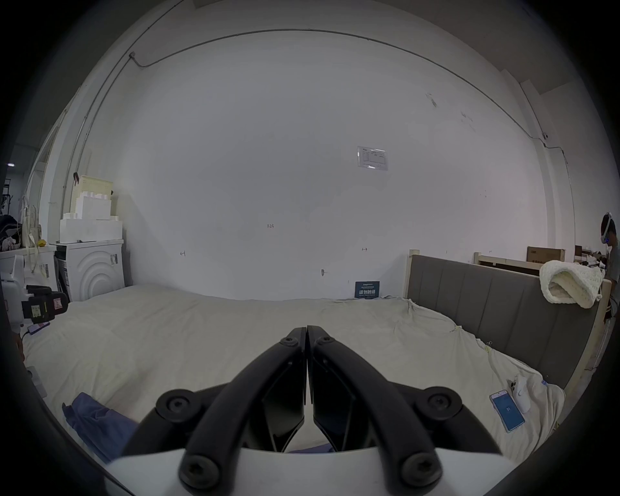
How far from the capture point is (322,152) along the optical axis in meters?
1.119

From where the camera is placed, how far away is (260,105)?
106.1 cm

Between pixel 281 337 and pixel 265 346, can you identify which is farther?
pixel 281 337

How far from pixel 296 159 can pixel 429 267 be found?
105.1 centimetres

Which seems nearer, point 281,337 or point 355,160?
point 281,337

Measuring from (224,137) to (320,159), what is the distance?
0.709 m

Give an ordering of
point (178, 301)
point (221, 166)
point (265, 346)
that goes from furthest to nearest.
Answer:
point (221, 166) > point (178, 301) > point (265, 346)

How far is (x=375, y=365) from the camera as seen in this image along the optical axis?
478 mm

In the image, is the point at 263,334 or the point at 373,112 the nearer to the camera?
the point at 263,334

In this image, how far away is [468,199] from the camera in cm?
120.1

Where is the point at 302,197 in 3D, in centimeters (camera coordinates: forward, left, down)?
(113.1, 4.8, -32.4)

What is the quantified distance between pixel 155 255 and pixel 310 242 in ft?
3.928

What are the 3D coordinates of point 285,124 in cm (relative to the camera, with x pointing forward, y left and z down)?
(108.8, 17.0, -86.4)

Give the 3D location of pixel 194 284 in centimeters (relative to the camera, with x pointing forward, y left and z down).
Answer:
(111.6, 81.5, 25.0)

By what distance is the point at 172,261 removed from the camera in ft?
3.602

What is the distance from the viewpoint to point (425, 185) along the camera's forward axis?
3.850 ft

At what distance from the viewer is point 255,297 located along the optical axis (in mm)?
1144

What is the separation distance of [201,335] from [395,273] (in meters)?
1.202

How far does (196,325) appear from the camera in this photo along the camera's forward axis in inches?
25.75

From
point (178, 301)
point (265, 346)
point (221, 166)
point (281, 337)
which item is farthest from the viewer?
point (221, 166)

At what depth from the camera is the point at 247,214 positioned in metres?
1.116

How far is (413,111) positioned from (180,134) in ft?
6.363

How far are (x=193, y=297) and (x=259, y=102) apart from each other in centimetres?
145.5
